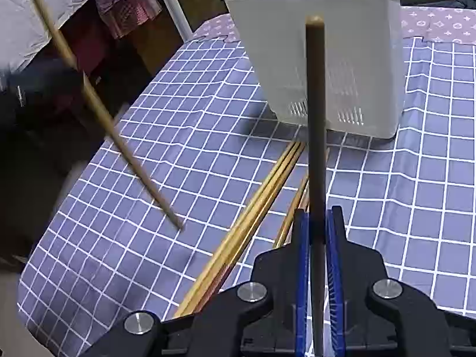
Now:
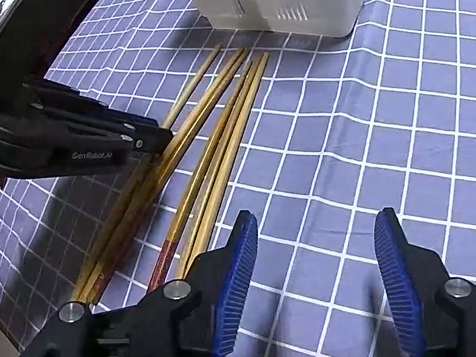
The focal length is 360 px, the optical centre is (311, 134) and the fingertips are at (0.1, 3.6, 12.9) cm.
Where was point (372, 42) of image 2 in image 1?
[411, 144]
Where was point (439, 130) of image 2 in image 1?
[461, 212]
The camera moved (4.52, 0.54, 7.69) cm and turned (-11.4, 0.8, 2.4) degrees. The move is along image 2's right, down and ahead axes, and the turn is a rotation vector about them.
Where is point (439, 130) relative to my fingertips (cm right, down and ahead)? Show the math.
Same point in image 1: (461, 212)
Lens distortion: too large to triangulate
Estimated depth ≈ 20.5 cm
Right of the camera ≈ 7.7 cm
Down from the camera ≈ -0.2 cm
From the fingertips = (right, down, depth) − fingertips = (7.7, -0.2, 20.5) − (0.1, 3.6, 12.9) = (7.6, -3.8, 7.6) cm
If I closed now, would that point be between the fingertips? no
